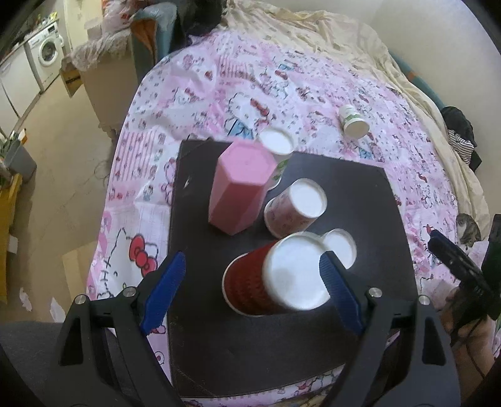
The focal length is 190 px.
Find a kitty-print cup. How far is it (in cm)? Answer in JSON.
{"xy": [294, 203], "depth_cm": 22.4}
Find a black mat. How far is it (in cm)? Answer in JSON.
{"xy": [281, 344], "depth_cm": 20.6}
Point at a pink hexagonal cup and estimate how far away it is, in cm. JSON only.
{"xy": [241, 184], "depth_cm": 16.4}
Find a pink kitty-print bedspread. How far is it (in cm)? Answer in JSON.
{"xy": [219, 78], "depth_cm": 42.4}
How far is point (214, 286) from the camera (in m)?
0.23
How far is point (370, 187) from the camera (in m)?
0.38
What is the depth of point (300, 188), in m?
0.24
